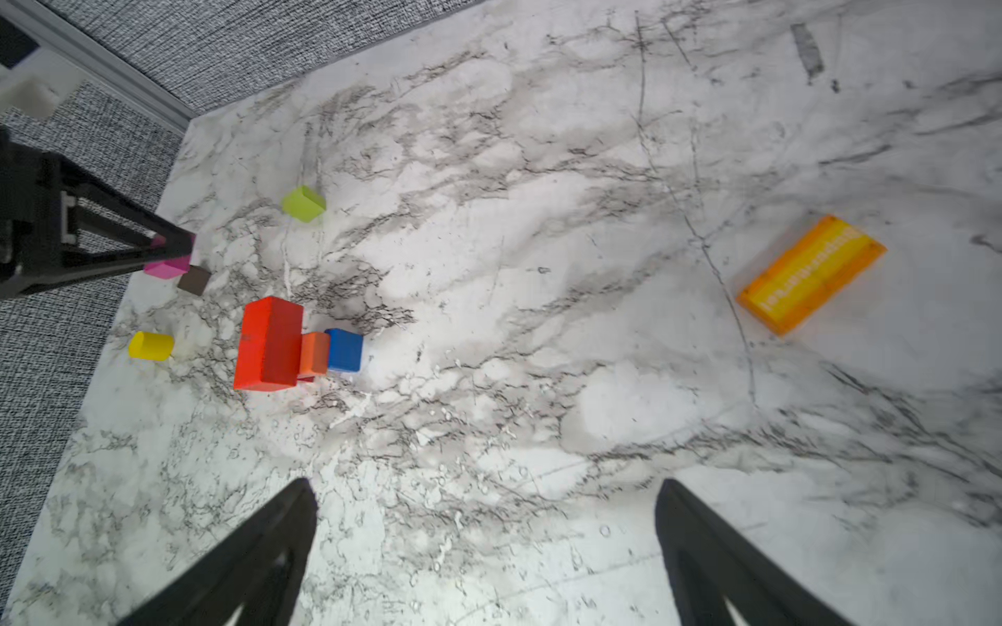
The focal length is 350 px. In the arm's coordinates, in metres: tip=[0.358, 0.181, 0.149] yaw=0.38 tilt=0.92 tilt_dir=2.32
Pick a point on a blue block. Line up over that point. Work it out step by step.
Blue block: at (345, 350)
Where the gripper would land: (577, 469)
Gap right in the image ≈ -0.177 m
Gap up in the image ≈ 0.082 m
Image right, in the arm's axes = (cos(yaw), sin(yaw)) = (cos(0.38), sin(0.38)) = (0.929, 0.371)
Image up, in the arm's axes = (-sin(yaw), cos(yaw)) = (-0.371, 0.929)
Move = gap right * image right + gap up * image up = -0.177 * (0.929, 0.371) + 0.082 * (-0.371, 0.929) = (-0.195, 0.011) m
New position = tip + move = (0.358, 0.181) + (-0.195, 0.011) = (0.163, 0.192) m
Distance to move = sqrt((-0.195)^2 + 0.011^2) = 0.195 m
Lined up before moving (within 0.02 m)? 0.195 >= 0.02, so no
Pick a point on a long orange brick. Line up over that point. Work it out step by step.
Long orange brick: at (810, 274)
Where the gripper would land: (577, 469)
Gap right in the image ≈ 0.129 m
Gap up in the image ≈ 0.088 m
Image right, in the arm's axes = (cos(yaw), sin(yaw)) = (cos(0.38), sin(0.38)) = (0.929, 0.371)
Image up, in the arm's axes = (-sin(yaw), cos(yaw)) = (-0.371, 0.929)
Move = gap right * image right + gap up * image up = 0.129 * (0.929, 0.371) + 0.088 * (-0.371, 0.929) = (0.087, 0.130) m
New position = tip + move = (0.358, 0.181) + (0.087, 0.130) = (0.445, 0.311) m
Distance to move = sqrt(0.087^2 + 0.130^2) = 0.156 m
Lined up before moving (within 0.02 m)? 0.156 >= 0.02, so no
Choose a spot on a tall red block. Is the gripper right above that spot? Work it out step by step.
Tall red block: at (272, 345)
Where the gripper would land: (577, 469)
Gap right in the image ≈ -0.195 m
Gap up in the image ≈ 0.076 m
Image right, in the arm's axes = (cos(yaw), sin(yaw)) = (cos(0.38), sin(0.38)) = (0.929, 0.371)
Image up, in the arm's axes = (-sin(yaw), cos(yaw)) = (-0.371, 0.929)
Move = gap right * image right + gap up * image up = -0.195 * (0.929, 0.371) + 0.076 * (-0.371, 0.929) = (-0.209, -0.002) m
New position = tip + move = (0.358, 0.181) + (-0.209, -0.002) = (0.149, 0.179) m
Distance to move = sqrt((-0.209)^2 + (-0.002)^2) = 0.209 m
Lined up (within 0.02 m)? 0.209 >= 0.02, so no
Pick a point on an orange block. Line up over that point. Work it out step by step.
Orange block: at (314, 353)
Where the gripper would land: (577, 469)
Gap right in the image ≈ -0.181 m
Gap up in the image ≈ 0.073 m
Image right, in the arm's axes = (cos(yaw), sin(yaw)) = (cos(0.38), sin(0.38)) = (0.929, 0.371)
Image up, in the arm's axes = (-sin(yaw), cos(yaw)) = (-0.371, 0.929)
Move = gap right * image right + gap up * image up = -0.181 * (0.929, 0.371) + 0.073 * (-0.371, 0.929) = (-0.195, 0.001) m
New position = tip + move = (0.358, 0.181) + (-0.195, 0.001) = (0.163, 0.182) m
Distance to move = sqrt((-0.195)^2 + 0.001^2) = 0.195 m
Lined up before moving (within 0.02 m)? 0.195 >= 0.02, so no
